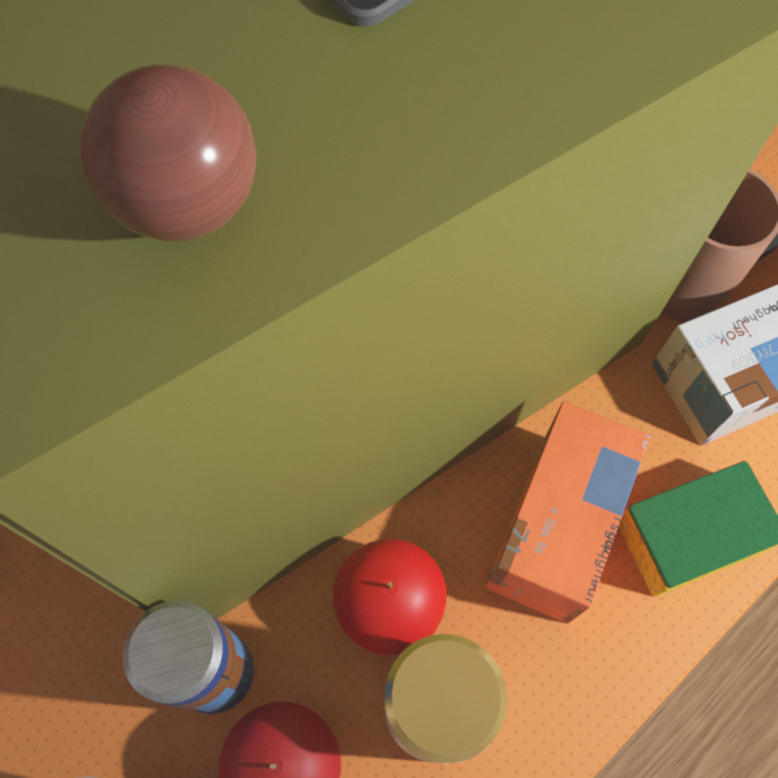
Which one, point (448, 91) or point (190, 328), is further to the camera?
point (448, 91)

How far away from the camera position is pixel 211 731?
0.586 meters

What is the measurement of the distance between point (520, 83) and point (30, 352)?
0.206 meters

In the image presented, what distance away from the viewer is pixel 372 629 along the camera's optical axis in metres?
0.554

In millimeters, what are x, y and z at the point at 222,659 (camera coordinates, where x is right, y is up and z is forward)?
(-89, -145, 481)

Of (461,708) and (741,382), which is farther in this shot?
(741,382)

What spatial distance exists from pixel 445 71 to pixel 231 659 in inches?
13.31

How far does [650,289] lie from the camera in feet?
1.881

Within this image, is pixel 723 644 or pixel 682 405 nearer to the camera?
pixel 682 405

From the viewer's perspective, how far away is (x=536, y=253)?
0.402 metres

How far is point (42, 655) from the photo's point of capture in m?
0.604

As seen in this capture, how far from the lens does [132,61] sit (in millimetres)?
350

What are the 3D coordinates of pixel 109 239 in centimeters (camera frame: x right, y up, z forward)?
(-9.9, 5.3, 32.0)

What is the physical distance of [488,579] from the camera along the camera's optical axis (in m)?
0.624

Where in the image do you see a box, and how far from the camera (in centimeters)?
[569,513], 56.7 centimeters

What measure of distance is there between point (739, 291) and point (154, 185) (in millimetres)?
559

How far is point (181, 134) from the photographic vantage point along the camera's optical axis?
0.894 ft

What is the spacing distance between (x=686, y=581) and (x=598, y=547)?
74 millimetres

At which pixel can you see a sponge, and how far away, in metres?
(699, 527), 0.598 metres
